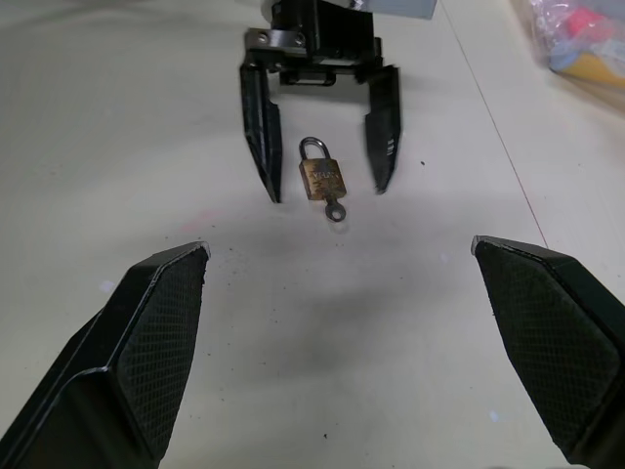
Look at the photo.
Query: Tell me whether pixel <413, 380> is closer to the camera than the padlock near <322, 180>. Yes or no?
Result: Yes
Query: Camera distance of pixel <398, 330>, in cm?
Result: Estimated at 20.3 cm.
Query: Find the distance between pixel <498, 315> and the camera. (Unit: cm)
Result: Approximately 9.2 cm.
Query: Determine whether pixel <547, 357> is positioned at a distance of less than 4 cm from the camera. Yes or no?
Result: No
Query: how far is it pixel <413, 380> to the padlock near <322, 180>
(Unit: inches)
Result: Approximately 4.6 in.
